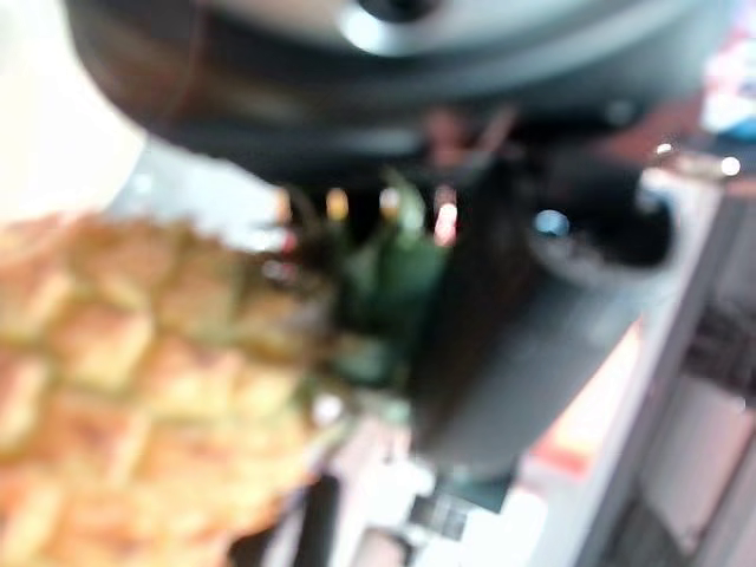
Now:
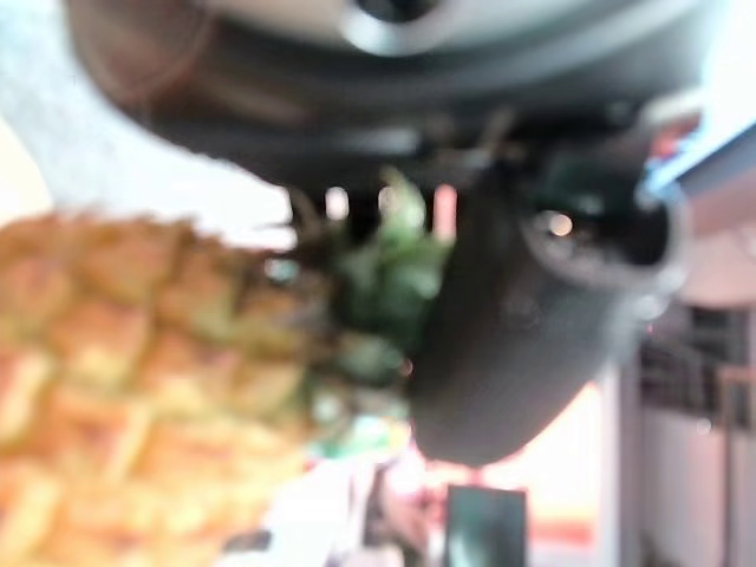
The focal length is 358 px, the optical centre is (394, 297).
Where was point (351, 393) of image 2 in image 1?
moved
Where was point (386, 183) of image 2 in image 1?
on the gripper
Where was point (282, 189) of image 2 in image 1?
on the gripper
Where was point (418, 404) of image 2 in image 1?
on the gripper
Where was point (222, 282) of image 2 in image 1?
moved
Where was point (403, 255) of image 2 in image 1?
moved
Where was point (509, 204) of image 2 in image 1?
on the gripper
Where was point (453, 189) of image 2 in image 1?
on the gripper
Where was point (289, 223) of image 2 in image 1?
on the gripper
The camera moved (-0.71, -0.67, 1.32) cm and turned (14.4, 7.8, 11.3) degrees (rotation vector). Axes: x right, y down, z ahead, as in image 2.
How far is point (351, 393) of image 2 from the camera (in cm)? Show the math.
Match in image 1: it moved, so can't triangulate
Depth by eye ≈ 10.2 cm
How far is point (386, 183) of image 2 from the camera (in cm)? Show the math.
Match in image 1: it moves with the camera, so can't triangulate
Depth by eye ≈ 6.9 cm
